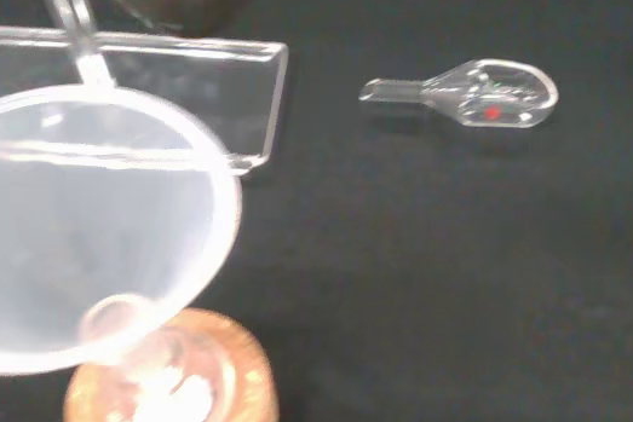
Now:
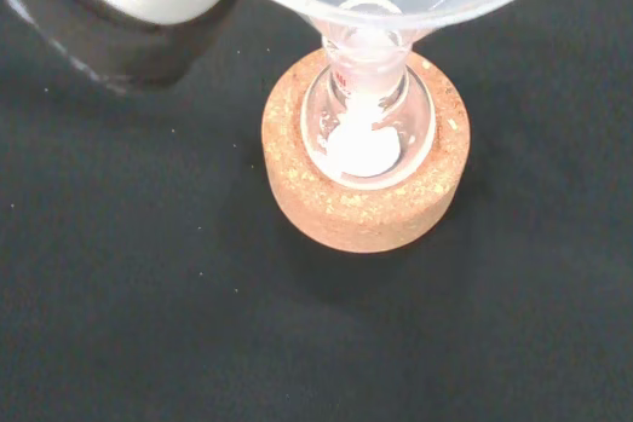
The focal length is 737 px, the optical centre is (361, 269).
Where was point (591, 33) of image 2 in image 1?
[390, 265]
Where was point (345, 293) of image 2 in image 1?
out of view
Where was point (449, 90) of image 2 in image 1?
[249, 343]
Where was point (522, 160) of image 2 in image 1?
[336, 392]
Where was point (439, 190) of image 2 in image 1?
out of view
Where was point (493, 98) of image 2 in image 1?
[306, 337]
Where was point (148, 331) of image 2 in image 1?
out of view
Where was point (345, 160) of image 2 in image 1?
out of view
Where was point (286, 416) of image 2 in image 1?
out of view
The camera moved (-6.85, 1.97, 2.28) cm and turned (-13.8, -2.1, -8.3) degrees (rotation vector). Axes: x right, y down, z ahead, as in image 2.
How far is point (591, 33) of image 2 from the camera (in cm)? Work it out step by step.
Same point in image 1: (390, 265)
Lens distortion: small
Corrected for the turn = (390, 265) rotated by (13.8, 2.1, 8.3) degrees = (432, 91)
Parallax in x = 432 − 591 = -159 px
Pixels from centre = 432 − 361 = 71 px
Depth = (focal length × move right − pixels from centre × move ahead) / parallax = (737 × (-6.85) − 71 × 2.28) / (-159) = (-5048.45 − 161.88) / (-159) = -5210.33 / (-159) = 32.8 cm
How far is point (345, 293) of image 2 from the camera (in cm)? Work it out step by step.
Same point in image 1: out of view, so can't triangulate
Depth ≈ 28.7 cm
